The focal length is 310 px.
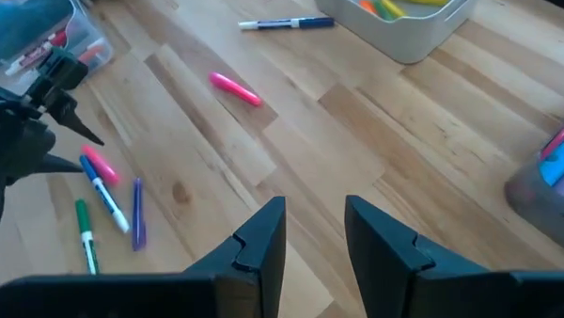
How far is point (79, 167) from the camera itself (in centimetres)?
38.5

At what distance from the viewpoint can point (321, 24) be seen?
0.403 metres

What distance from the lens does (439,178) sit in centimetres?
30.5

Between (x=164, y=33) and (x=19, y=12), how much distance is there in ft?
0.856

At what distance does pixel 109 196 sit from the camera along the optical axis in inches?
15.10

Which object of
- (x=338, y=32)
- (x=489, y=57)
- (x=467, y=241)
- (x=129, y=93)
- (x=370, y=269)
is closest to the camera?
(x=370, y=269)

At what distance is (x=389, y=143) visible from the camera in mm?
330

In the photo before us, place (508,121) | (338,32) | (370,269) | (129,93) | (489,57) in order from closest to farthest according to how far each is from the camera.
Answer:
(370,269) < (508,121) < (489,57) < (338,32) < (129,93)

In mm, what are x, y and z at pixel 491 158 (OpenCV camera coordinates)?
(211, 0, 300)

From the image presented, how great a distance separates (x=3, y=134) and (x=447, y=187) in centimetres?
39.9

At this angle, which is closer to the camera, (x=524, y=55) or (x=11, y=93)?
(x=11, y=93)

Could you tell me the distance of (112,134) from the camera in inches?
16.80

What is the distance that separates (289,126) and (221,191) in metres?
0.111

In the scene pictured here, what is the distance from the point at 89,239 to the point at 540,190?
465mm

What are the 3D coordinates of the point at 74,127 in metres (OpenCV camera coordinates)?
(-0.236, -0.036, 0.349)

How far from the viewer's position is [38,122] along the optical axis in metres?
0.262

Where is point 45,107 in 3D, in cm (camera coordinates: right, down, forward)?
(-24.3, -5.3, 31.5)

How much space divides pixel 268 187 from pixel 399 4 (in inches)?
11.33

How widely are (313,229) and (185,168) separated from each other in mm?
175

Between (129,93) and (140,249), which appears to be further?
(129,93)

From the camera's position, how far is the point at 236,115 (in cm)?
39.0

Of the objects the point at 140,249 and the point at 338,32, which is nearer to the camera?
the point at 140,249

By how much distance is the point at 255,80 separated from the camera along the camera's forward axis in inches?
15.83
